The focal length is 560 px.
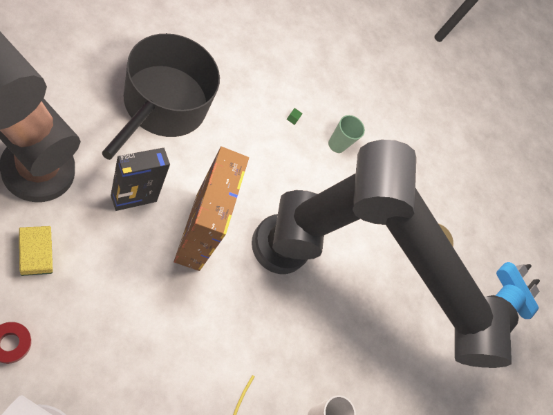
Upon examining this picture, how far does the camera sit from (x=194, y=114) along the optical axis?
3.975 feet

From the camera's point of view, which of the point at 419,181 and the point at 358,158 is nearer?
the point at 358,158

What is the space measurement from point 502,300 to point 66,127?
85.6cm

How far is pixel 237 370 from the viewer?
1118mm

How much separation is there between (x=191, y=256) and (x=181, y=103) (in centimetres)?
40.2

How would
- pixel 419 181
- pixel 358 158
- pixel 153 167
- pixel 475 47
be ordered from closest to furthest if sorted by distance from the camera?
pixel 358 158 → pixel 153 167 → pixel 419 181 → pixel 475 47

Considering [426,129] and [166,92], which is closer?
[166,92]

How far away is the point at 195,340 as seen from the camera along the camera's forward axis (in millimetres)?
1114

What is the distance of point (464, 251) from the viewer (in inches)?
56.10

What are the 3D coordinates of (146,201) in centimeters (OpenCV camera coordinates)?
(-27.2, -1.2, 117.8)

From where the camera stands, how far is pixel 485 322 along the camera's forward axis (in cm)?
101.5

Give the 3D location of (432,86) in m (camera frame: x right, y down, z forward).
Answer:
(0.451, -0.351, 1.623)

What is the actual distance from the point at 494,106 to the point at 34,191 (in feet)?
4.251

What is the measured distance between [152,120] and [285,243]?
40.3 cm

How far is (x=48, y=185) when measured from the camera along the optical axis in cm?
110.3

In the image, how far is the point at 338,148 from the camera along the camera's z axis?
139.0cm

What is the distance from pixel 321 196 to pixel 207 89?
0.458 meters

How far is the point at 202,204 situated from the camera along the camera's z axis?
38.92 inches

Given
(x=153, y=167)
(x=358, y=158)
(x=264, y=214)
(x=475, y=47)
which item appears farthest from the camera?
(x=475, y=47)

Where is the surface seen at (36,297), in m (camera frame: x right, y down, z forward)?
(-0.448, 0.167, 1.048)

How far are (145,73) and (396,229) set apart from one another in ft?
2.353

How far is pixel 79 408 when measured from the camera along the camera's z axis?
99.9 centimetres
